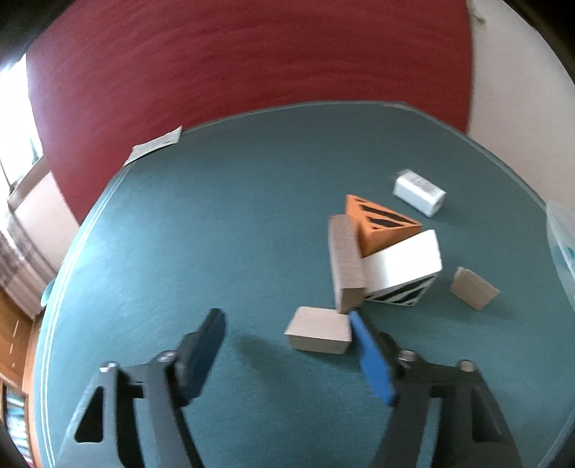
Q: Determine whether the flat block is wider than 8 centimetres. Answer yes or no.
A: no
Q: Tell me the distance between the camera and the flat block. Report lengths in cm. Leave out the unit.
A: 10.4
